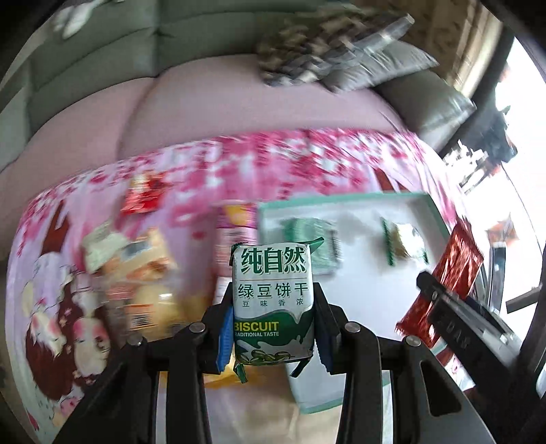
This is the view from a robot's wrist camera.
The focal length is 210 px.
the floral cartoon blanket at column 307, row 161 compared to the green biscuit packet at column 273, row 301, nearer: the green biscuit packet
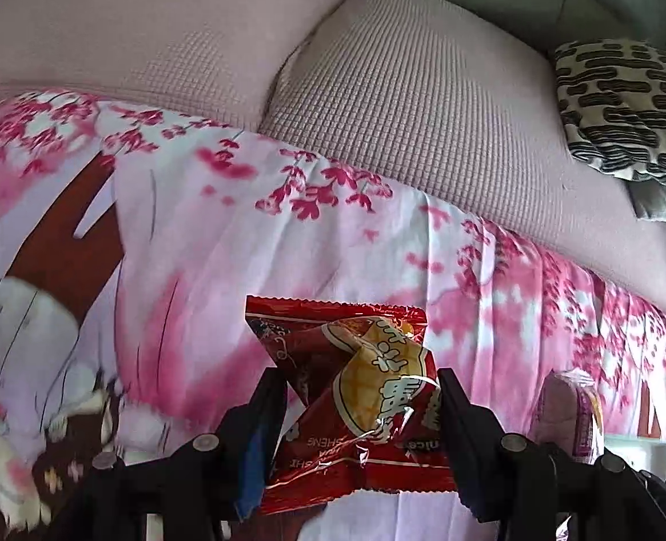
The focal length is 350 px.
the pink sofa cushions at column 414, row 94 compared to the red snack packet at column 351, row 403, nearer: the red snack packet
